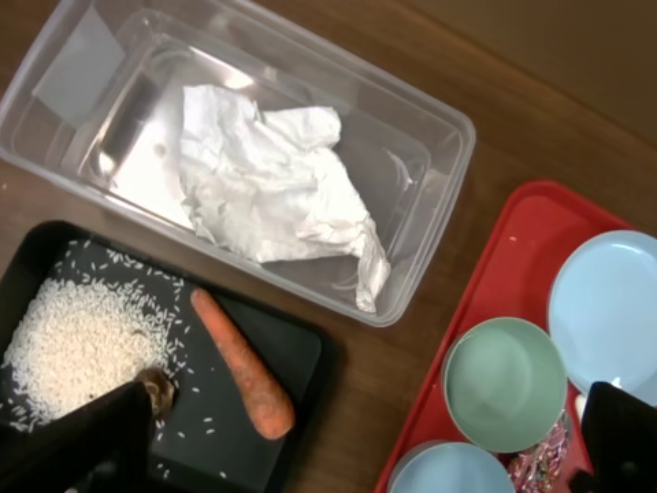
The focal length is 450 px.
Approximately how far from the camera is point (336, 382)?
0.423m

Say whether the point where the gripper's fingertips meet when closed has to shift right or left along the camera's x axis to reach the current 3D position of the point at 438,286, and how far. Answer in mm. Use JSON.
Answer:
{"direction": "right", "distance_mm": 103}

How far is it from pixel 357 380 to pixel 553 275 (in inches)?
9.12

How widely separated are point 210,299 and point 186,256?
0.156 ft

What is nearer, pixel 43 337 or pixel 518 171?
pixel 43 337

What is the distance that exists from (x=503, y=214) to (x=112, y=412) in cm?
42.8

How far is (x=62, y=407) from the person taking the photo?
0.401 meters

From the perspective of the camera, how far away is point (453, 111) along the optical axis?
35.1 cm

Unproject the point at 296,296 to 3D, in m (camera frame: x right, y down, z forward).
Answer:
(-0.029, 0.047, 0.427)

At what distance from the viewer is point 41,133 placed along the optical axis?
38.3 centimetres

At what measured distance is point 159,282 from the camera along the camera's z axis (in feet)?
1.371

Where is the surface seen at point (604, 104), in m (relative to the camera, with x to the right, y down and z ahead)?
(0.304, -0.156, 0.460)

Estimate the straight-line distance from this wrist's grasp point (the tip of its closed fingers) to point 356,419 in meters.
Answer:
0.351

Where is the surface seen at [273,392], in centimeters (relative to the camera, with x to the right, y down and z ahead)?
(-4.7, 12.5, 38.7)

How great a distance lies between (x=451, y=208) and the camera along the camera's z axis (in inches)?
13.85

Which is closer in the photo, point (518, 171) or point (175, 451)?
point (175, 451)

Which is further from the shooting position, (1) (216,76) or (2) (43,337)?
(1) (216,76)

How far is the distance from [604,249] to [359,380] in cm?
29.7

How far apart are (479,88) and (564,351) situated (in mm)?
294

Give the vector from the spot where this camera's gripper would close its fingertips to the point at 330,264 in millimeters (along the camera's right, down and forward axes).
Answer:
(-6, -16, 334)

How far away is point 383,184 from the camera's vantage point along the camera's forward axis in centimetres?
44.2

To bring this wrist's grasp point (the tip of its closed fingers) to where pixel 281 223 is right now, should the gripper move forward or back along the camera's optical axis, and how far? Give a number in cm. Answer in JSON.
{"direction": "forward", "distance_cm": 31.9}

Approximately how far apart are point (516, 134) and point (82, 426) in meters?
0.485

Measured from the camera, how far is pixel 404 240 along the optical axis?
435 millimetres

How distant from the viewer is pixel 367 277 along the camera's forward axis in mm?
375
